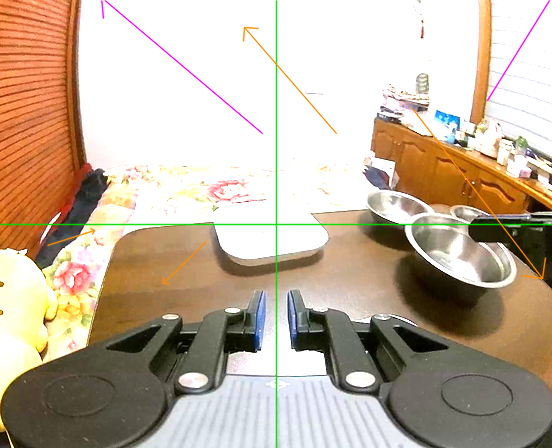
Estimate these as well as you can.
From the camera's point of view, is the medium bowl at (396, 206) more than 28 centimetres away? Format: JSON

{"value": true}

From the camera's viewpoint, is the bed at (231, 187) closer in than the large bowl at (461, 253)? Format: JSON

{"value": false}

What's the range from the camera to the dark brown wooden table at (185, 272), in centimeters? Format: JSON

{"value_cm": 34}

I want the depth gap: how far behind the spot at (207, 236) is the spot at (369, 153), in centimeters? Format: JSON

{"value_cm": 202}

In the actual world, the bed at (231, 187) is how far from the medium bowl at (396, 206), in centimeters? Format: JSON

{"value_cm": 90}

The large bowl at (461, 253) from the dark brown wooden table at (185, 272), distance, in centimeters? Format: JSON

{"value_cm": 41}

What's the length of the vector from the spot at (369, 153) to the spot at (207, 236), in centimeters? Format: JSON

{"value_cm": 233}

